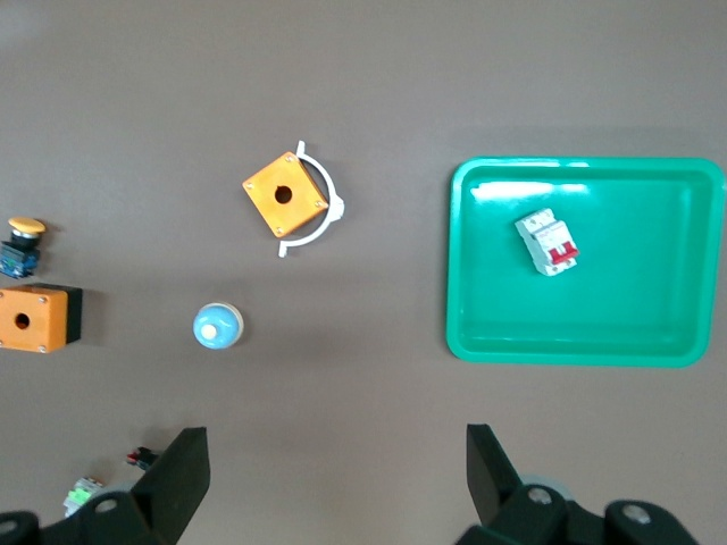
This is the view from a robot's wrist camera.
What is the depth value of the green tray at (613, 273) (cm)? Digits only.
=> 57.6
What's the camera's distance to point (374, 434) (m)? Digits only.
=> 0.623
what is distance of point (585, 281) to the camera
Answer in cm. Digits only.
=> 57.9
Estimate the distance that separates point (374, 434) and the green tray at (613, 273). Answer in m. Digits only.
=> 0.392
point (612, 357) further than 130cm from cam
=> no
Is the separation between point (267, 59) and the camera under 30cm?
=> no
